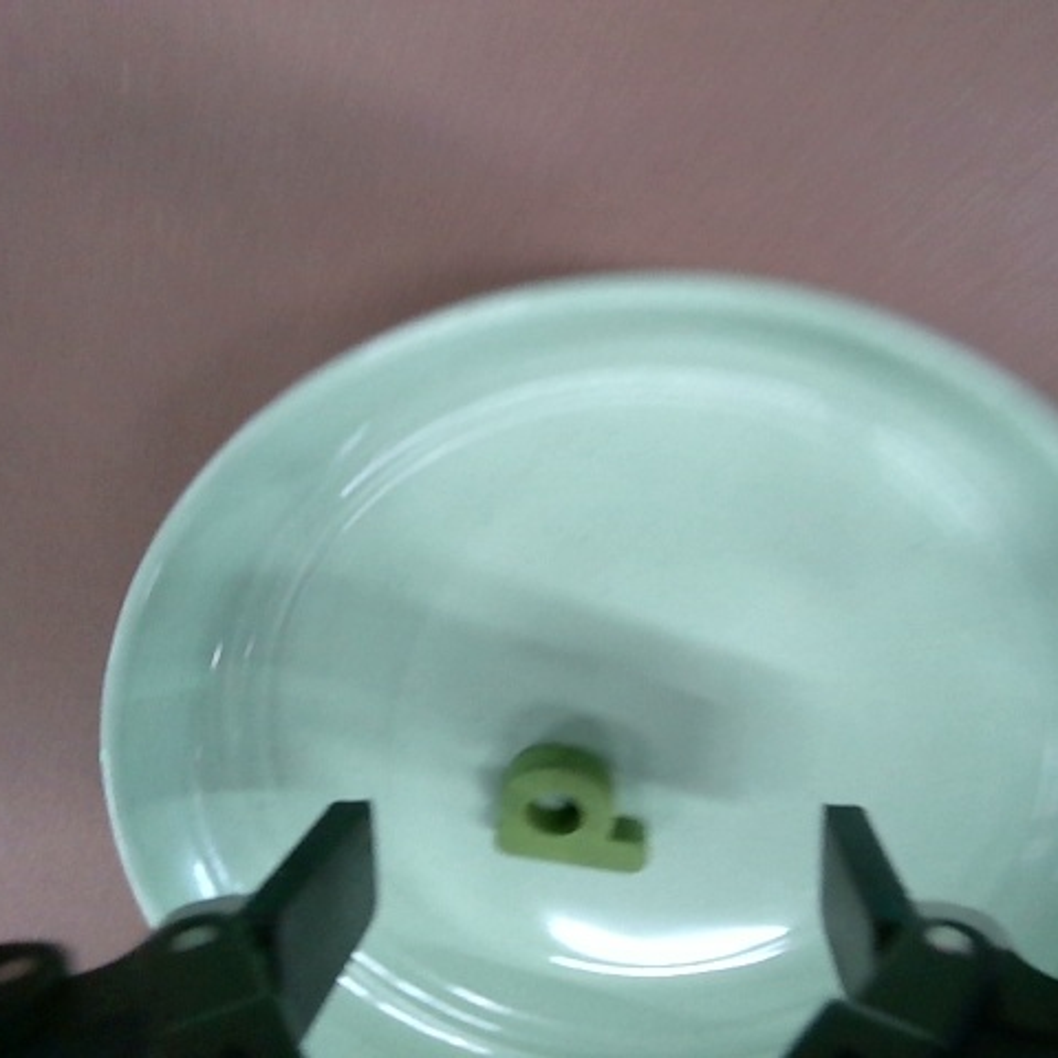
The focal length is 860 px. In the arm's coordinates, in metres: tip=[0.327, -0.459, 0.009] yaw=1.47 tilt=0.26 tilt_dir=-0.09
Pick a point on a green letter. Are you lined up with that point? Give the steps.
Green letter: pixel (567, 803)
Going straight down, the gripper lands at: (598, 840)
Error right in the image ≈ -0.006 m
Error up in the image ≈ 0.003 m
Image right, in the arm's axes = (cos(yaw), sin(yaw)) = (cos(1.47), sin(1.47)) = (0.101, 0.995)
Image up, in the arm's axes = (-sin(yaw), cos(yaw)) = (-0.995, 0.101)
Move = error right * image right + error up * image up = -0.006 * (0.101, 0.995) + 0.003 * (-0.995, 0.101) = (-0.004, -0.006) m
Target = tip + move = (0.327, -0.459) + (-0.004, -0.006) = (0.323, -0.465) m
Distance to move = sqrt((-0.004)^2 + (-0.006)^2) = 0.007 m
Lined up (within 0.02 m)? 0.007 < 0.02, so yes
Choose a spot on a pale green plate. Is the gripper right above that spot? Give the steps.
Pale green plate: pixel (666, 483)
Going straight down, the gripper lands at: (598, 840)
Error right in the image ≈ 0.015 m
Error up in the image ≈ 0.071 m
Image right, in the arm's axes = (cos(yaw), sin(yaw)) = (cos(1.47), sin(1.47)) = (0.101, 0.995)
Image up, in the arm's axes = (-sin(yaw), cos(yaw)) = (-0.995, 0.101)
Move = error right * image right + error up * image up = 0.015 * (0.101, 0.995) + 0.071 * (-0.995, 0.101) = (-0.069, 0.022) m
Target = tip + move = (0.327, -0.459) + (-0.069, 0.022) = (0.258, -0.437) m
Distance to move = sqrt((-0.069)^2 + 0.022^2) = 0.072 m
Lined up (within 0.02 m)? 0.072 >= 0.02, so no
